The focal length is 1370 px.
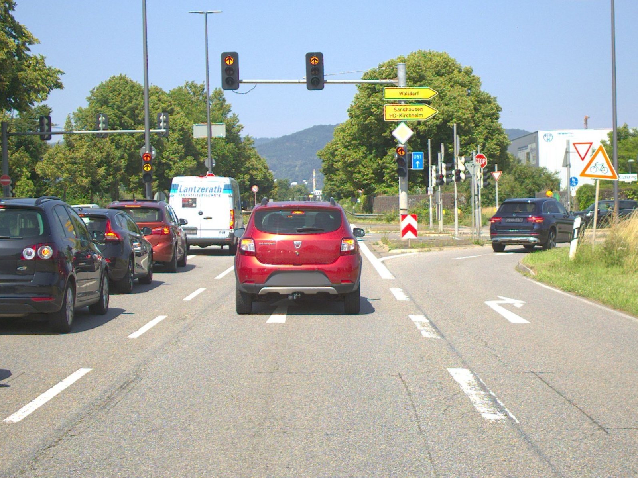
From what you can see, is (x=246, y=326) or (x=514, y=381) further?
(x=246, y=326)

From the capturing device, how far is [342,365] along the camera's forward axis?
1279 cm

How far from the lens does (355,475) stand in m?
7.73

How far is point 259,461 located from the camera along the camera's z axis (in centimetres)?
811

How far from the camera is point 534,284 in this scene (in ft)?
82.6

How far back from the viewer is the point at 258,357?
13.5m

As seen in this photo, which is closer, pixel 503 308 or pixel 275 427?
pixel 275 427

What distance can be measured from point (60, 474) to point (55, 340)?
7.62 m

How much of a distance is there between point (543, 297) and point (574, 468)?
1434 centimetres

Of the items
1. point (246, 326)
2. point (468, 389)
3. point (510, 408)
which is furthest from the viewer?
point (246, 326)

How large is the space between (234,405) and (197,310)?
908cm

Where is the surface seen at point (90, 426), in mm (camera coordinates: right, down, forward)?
(-1579, 1286, 9469)

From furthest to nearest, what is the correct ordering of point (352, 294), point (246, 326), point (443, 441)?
point (352, 294) → point (246, 326) → point (443, 441)

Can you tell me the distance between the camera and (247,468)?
309 inches

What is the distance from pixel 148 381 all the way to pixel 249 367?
130 cm

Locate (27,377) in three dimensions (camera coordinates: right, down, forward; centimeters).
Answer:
(-256, 120, 1200)

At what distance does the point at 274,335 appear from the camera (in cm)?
1573

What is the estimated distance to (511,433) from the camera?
894 cm

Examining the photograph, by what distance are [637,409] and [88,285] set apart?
821cm

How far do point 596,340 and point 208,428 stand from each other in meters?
6.92

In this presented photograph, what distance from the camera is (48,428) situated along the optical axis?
9.16 m

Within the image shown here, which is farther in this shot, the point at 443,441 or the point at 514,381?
the point at 514,381

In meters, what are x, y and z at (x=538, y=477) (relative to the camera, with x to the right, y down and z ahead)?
(1.21, 1.31, 7.52)
